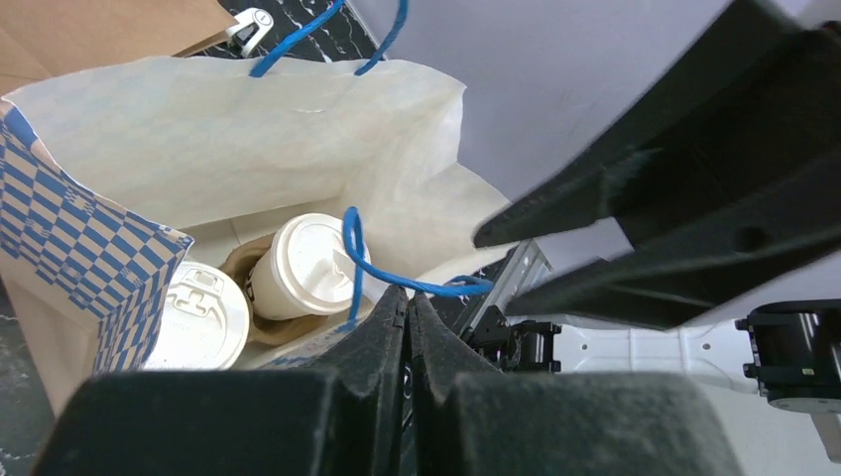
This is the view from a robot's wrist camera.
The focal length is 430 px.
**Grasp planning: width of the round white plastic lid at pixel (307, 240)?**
4.8 cm

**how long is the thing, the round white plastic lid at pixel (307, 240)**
8.3 cm

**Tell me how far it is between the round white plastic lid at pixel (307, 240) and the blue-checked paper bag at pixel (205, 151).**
11.0 cm

